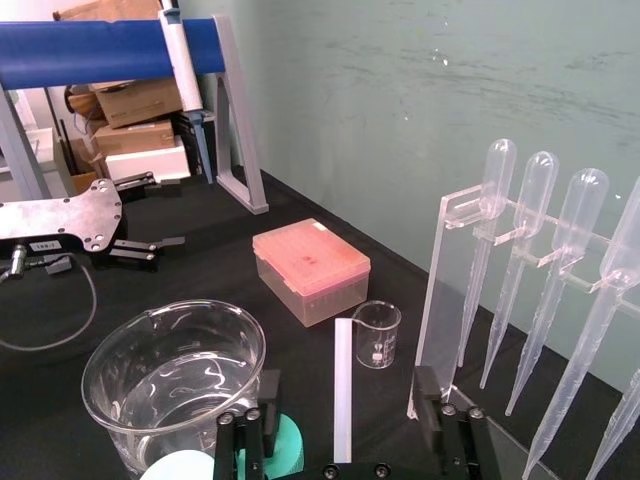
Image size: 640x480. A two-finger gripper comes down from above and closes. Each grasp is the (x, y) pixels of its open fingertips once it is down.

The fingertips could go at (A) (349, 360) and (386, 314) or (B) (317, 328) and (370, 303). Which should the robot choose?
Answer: A

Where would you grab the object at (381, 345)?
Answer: [[341, 335], [409, 342]]

